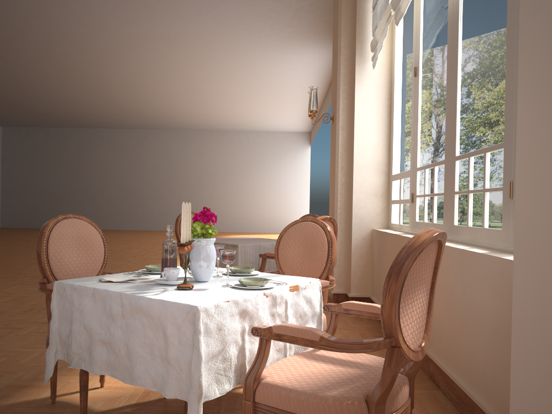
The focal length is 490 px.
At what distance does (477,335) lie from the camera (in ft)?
7.20

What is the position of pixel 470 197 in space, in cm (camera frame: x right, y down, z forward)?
(108, -5, 273)

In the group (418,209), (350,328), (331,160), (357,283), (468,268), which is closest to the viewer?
(468,268)

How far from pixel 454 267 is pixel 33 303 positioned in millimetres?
4059

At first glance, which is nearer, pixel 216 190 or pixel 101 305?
pixel 101 305

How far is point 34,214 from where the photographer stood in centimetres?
1942

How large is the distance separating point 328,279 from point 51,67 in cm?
1038

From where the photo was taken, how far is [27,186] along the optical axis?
19.4 meters

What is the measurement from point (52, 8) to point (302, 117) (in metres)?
9.65

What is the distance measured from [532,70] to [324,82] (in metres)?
11.0

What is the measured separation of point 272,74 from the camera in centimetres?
1114

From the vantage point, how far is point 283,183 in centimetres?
1935

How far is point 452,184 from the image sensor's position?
300cm

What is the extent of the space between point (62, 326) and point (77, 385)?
94 cm

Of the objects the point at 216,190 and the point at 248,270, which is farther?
the point at 216,190

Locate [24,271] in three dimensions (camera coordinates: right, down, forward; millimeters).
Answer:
(-3652, 929, 7092)

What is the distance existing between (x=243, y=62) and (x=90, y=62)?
10.8 feet

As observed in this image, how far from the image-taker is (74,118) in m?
17.3

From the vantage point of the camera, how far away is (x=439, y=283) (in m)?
2.74

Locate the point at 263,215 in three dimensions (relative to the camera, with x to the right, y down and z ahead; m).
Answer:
(-0.50, 0.33, 19.35)

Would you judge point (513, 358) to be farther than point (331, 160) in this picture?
No

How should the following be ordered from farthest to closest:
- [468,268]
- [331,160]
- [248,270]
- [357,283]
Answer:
1. [331,160]
2. [357,283]
3. [468,268]
4. [248,270]

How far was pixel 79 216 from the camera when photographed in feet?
8.57
